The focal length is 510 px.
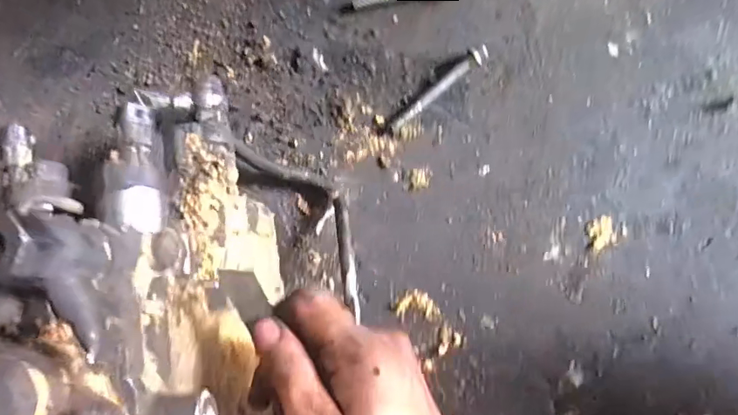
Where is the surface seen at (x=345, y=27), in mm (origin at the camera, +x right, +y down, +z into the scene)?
(-19, -145, 411)

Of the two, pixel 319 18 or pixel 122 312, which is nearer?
pixel 122 312

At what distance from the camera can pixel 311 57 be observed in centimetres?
41.5

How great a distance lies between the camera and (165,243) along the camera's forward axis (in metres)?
0.236

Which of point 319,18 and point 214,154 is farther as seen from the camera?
point 319,18

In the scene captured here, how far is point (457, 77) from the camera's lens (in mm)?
397

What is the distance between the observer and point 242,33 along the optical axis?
0.422m

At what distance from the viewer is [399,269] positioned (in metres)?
0.410

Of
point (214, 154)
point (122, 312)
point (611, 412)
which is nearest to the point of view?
point (122, 312)

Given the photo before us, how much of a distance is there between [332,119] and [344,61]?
0.047 meters

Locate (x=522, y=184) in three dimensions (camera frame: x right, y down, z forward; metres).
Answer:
(0.120, -0.018, 0.396)

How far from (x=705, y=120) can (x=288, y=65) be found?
0.320 metres

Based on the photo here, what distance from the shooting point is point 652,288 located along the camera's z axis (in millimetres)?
382

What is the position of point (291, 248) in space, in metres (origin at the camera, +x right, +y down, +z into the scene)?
(-0.064, 0.034, 0.422)

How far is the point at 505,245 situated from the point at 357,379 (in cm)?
20.9

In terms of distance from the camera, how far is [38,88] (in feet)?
1.476

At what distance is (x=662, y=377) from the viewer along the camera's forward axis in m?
0.385

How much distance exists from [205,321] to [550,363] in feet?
0.854

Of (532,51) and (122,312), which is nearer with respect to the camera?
(122,312)

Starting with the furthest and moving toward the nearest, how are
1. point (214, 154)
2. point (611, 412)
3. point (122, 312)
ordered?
point (611, 412) → point (214, 154) → point (122, 312)

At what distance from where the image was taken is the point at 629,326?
1.261 ft

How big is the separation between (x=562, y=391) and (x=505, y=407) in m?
0.045

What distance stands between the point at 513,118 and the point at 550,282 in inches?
5.14
